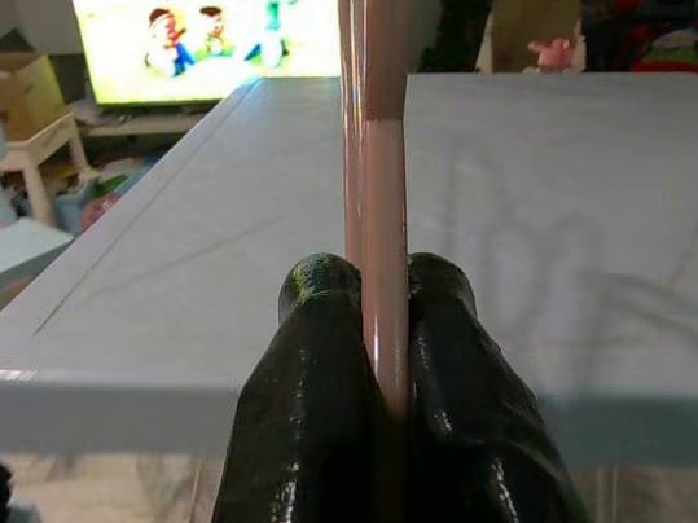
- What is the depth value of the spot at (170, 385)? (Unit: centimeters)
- 22.2 cm.
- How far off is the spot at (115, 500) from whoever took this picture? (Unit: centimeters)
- 101.5 cm.
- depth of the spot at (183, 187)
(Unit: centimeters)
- 42.6 cm.
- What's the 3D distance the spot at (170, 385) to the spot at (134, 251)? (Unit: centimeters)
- 13.3 cm.
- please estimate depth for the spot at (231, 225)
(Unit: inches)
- 14.1 in.
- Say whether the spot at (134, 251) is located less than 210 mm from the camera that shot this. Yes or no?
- No.
